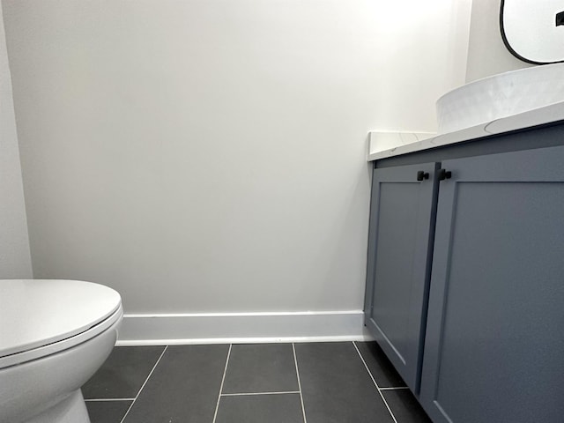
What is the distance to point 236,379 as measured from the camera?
100 centimetres

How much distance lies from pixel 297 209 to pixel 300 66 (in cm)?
63

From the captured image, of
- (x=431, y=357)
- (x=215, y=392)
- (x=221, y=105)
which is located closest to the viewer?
(x=431, y=357)

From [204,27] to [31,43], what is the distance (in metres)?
0.70

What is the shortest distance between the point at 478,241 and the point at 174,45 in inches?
50.3

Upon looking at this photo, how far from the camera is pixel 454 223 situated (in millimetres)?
657

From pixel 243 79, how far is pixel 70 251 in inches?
43.0

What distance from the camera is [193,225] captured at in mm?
1180

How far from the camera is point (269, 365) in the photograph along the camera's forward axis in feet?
3.54

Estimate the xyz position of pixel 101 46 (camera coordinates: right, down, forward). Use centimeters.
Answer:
(-74, -68, 106)

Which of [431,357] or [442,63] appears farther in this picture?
[442,63]

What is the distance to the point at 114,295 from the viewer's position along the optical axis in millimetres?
741

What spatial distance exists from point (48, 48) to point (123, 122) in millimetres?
398

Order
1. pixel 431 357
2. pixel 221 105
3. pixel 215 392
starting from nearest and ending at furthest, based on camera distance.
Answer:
1. pixel 431 357
2. pixel 215 392
3. pixel 221 105

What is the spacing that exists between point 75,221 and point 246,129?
87 centimetres

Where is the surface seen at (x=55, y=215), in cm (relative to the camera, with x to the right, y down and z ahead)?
(-100, 2, 114)

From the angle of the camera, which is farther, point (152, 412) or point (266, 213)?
point (266, 213)

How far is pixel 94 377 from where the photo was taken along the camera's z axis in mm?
1014

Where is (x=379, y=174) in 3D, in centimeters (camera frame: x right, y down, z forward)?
(42, -16, 112)

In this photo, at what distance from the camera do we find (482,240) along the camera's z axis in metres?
0.57

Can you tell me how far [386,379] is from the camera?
1018 millimetres

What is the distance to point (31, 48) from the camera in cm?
105

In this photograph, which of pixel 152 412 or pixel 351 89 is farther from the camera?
pixel 351 89
